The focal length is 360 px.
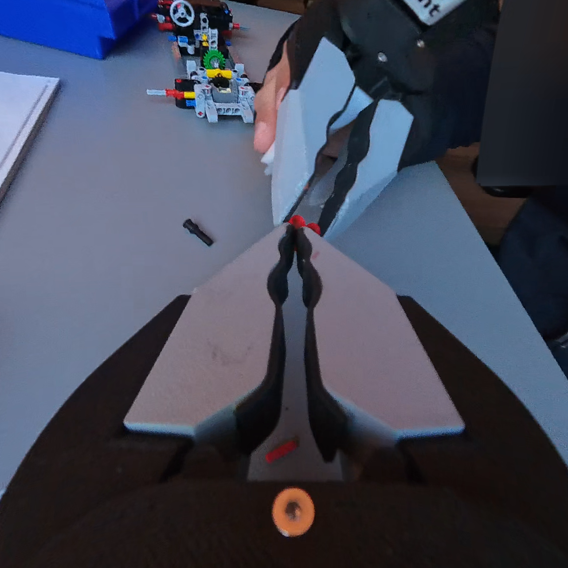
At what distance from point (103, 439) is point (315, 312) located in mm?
52

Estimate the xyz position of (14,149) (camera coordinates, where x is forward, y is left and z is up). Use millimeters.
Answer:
(256, 191, 97)

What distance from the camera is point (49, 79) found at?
313 mm

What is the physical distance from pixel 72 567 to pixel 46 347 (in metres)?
0.17

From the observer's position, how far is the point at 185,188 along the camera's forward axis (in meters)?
0.27

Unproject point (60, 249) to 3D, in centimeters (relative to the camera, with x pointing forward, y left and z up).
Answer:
(22.3, 13.6, 2.2)

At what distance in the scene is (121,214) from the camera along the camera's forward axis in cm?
24.8

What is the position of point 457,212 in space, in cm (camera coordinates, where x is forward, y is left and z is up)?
(32.2, -16.2, 6.8)

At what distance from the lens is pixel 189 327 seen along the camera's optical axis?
0.287 ft

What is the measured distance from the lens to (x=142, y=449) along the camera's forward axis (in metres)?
0.06

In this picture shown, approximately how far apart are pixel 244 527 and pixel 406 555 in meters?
0.02

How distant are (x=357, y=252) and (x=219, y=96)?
19.9 cm

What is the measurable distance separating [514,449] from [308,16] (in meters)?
0.20

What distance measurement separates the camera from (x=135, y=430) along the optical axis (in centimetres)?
6.7

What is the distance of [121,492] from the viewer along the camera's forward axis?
0.193 feet

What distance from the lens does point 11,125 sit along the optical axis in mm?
272

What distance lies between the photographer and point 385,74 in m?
0.19
